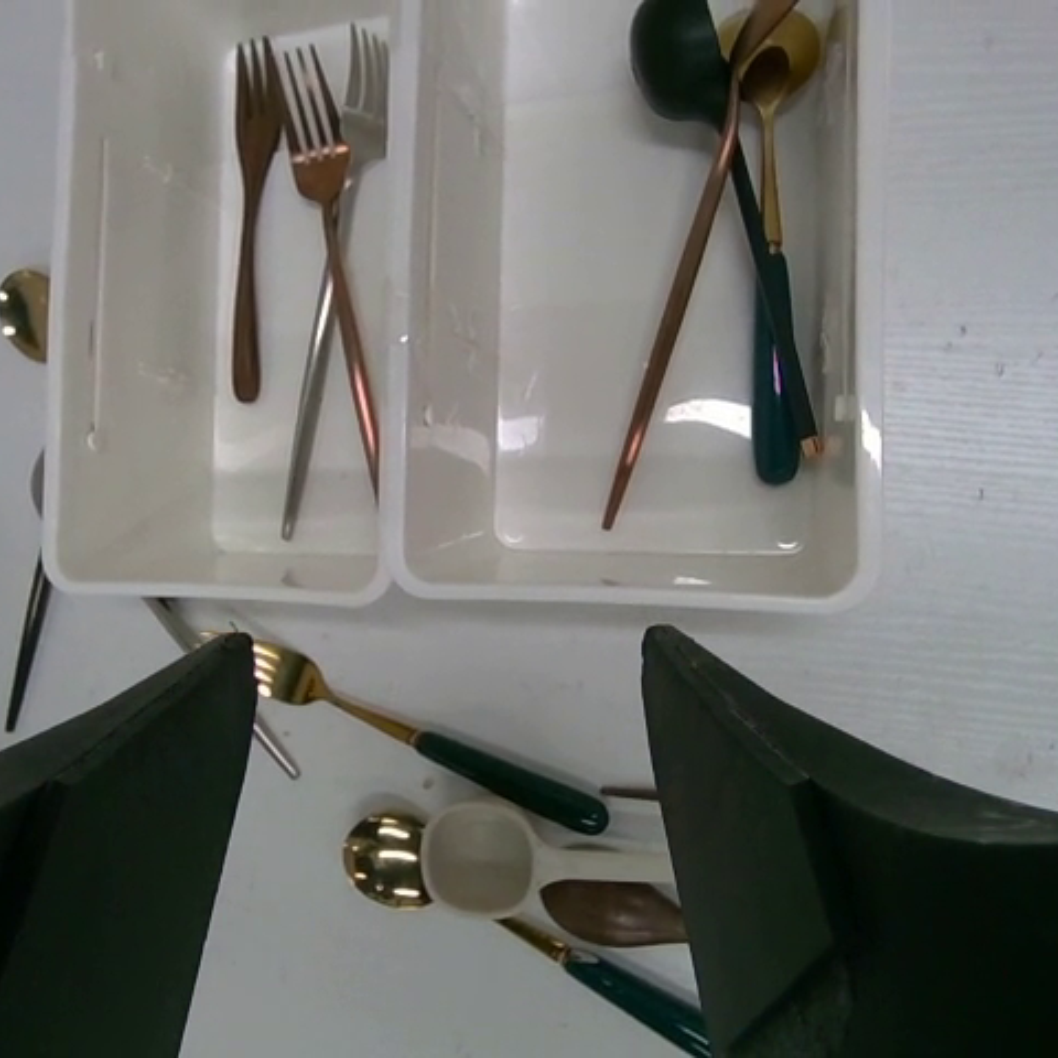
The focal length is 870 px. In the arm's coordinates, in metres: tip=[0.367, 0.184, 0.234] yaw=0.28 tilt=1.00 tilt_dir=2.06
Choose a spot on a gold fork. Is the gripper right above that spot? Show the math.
Gold fork: pixel (320, 153)
Going straight down, the gripper lands at: (633, 625)
Offset right in the image ≈ -0.123 m
Offset up in the image ≈ 0.204 m
Image right, in the arm's axes = (cos(yaw), sin(yaw)) = (cos(0.28), sin(0.28)) = (0.961, 0.276)
Image up, in the arm's axes = (-sin(yaw), cos(yaw)) = (-0.276, 0.961)
Move = offset right × image right + offset up × image up = -0.123 × (0.961, 0.276) + 0.204 × (-0.276, 0.961) = (-0.175, 0.162) m
New position = tip + move = (0.367, 0.184) + (-0.175, 0.162) = (0.192, 0.346) m
Distance to move = √((-0.175)² + 0.162²) = 0.238 m
Lined up (within 0.02 m)? 0.238 ≥ 0.02, so no
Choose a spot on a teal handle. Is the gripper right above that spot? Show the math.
Teal handle: pixel (549, 799)
Going straight down, the gripper lands at: (633, 625)
Offset right in the image ≈ -0.033 m
Offset up in the image ≈ -0.068 m
Image right, in the arm's axes = (cos(yaw), sin(yaw)) = (cos(0.28), sin(0.28)) = (0.961, 0.276)
Image up, in the arm's axes = (-sin(yaw), cos(yaw)) = (-0.276, 0.961)
Move = offset right × image right + offset up × image up = -0.033 × (0.961, 0.276) + (-0.068) × (-0.276, 0.961) = (-0.013, -0.074) m
New position = tip + move = (0.367, 0.184) + (-0.013, -0.074) = (0.354, 0.110) m
Distance to move = √((-0.013)² + (-0.074)²) = 0.075 m
Lined up (within 0.02 m)? 0.075 ≥ 0.02, so no
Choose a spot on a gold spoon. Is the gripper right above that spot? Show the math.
Gold spoon: pixel (25, 287)
Going straight down, the gripper lands at: (633, 625)
Offset right in the image ≈ -0.284 m
Offset up in the image ≈ 0.166 m
Image right, in the arm's axes = (cos(yaw), sin(yaw)) = (cos(0.28), sin(0.28)) = (0.961, 0.276)
Image up, in the arm's axes = (-sin(yaw), cos(yaw)) = (-0.276, 0.961)
Move = offset right × image right + offset up × image up = -0.284 × (0.961, 0.276) + 0.166 × (-0.276, 0.961) = (-0.319, 0.081) m
New position = tip + move = (0.367, 0.184) + (-0.319, 0.081) = (0.048, 0.265) m
Distance to move = √((-0.319)² + 0.081²) = 0.329 m
Lined up (within 0.02 m)? 0.329 ≥ 0.02, so no
